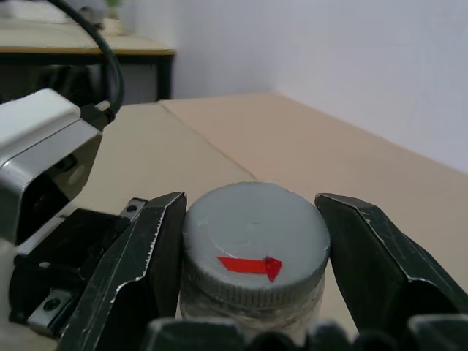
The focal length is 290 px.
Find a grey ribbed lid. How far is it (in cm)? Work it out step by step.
Pixel: (256, 233)
Edges: (184, 246), (328, 246)
Span in pixels = 328 - 184 = 144 px
Real span ≈ 4.1 cm
Distance = focal length × real span / span in pixels = 290 × 4.1 / 144 = 8.3 cm
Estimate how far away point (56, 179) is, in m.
0.11
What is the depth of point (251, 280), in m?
0.07
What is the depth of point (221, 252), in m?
0.08
